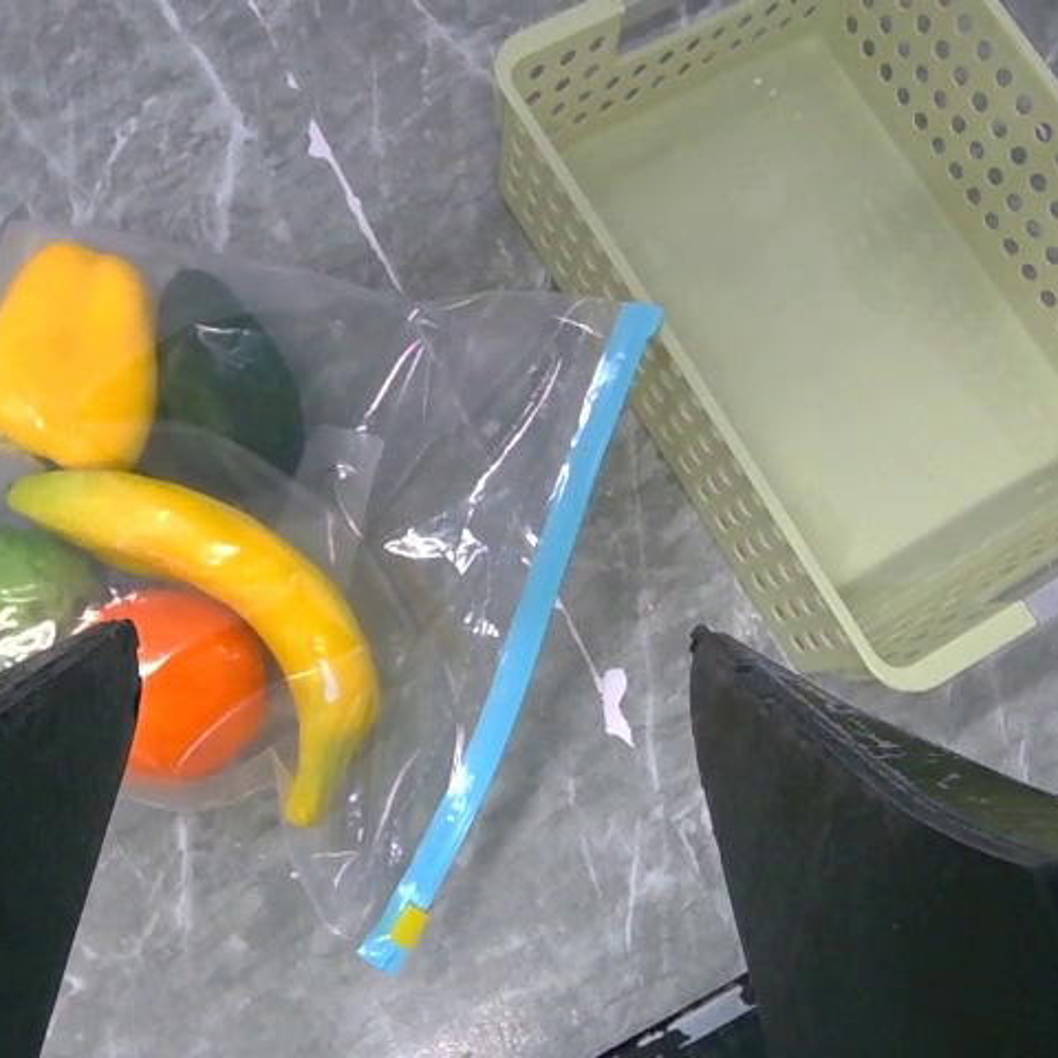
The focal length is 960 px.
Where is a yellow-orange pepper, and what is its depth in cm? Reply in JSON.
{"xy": [58, 353], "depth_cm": 35.2}
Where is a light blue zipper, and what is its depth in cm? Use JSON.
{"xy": [521, 642], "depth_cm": 36.1}
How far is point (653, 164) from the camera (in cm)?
46.3
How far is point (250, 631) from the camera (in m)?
0.350
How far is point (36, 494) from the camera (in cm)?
34.4
